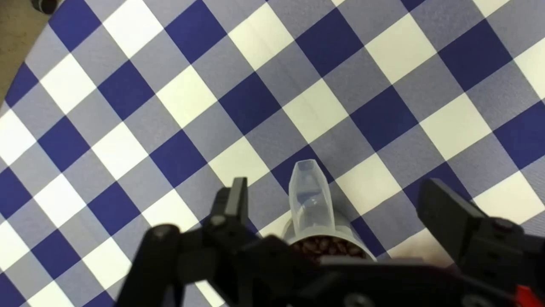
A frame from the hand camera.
### How far off is the spot at pixel <39, 198> from whoever took this picture?
Somewhere near 0.324m.

### Distance of the spot at pixel <213, 180> from the lens?
The camera is 0.297m from the spot at pixel <213, 180>.

### I'd like the distance from the camera to the spot at pixel <98, 186>.
Maybe 0.314m.

### Estimate depth: the spot at pixel <78, 293>.
It's roughly 0.334m from the lens.

### Not the pixel distance, the real one: how far is the spot at pixel <39, 198> from the spot at pixel <41, 270>?
About 0.080m, straight-line.

### What depth does the camera see the spot at pixel <41, 270> at?
0.336m or so.

### how about the spot at pixel <128, 55>, is it farther than 0.1m from the camera
yes

